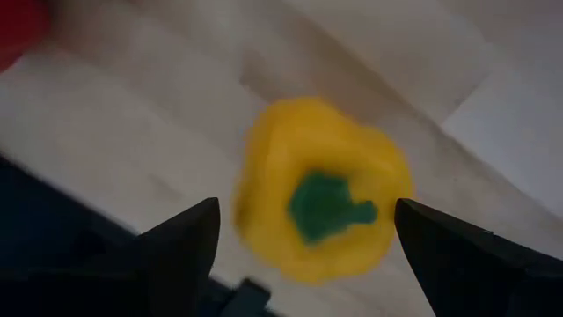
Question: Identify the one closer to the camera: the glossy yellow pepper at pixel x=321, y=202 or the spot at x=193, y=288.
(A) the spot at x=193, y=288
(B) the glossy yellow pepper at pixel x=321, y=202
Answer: (A) the spot at x=193, y=288

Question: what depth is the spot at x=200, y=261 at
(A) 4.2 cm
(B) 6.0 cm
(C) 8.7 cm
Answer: (C) 8.7 cm

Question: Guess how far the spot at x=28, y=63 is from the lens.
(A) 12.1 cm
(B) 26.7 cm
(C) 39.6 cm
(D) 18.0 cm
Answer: (D) 18.0 cm

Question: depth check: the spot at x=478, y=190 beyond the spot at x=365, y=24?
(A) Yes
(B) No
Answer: (A) Yes

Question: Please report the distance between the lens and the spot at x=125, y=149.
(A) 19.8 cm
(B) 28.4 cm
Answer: (A) 19.8 cm

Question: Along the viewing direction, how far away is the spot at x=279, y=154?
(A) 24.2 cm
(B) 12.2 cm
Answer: (B) 12.2 cm

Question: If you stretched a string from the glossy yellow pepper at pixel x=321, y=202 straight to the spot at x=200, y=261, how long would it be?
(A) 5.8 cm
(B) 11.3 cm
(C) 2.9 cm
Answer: (A) 5.8 cm

